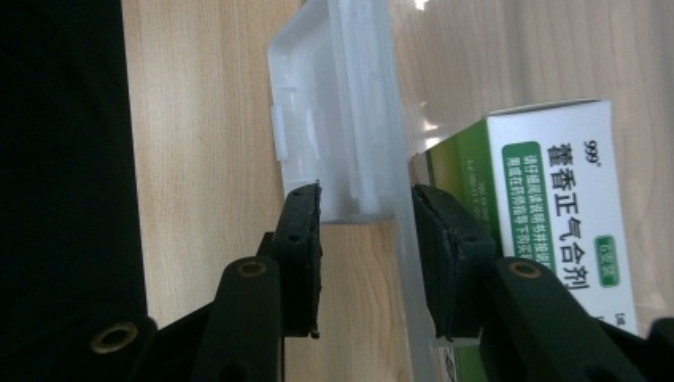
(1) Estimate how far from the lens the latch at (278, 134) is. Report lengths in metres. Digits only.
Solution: 0.127
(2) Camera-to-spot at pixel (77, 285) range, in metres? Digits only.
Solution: 0.218
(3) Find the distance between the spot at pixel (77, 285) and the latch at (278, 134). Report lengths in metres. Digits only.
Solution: 0.188
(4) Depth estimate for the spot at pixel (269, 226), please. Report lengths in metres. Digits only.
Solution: 0.179
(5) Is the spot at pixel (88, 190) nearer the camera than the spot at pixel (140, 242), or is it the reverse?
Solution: spot at pixel (140, 242)
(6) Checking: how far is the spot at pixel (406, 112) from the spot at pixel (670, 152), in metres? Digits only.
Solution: 0.131
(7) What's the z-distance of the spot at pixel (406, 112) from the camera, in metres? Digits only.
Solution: 0.177
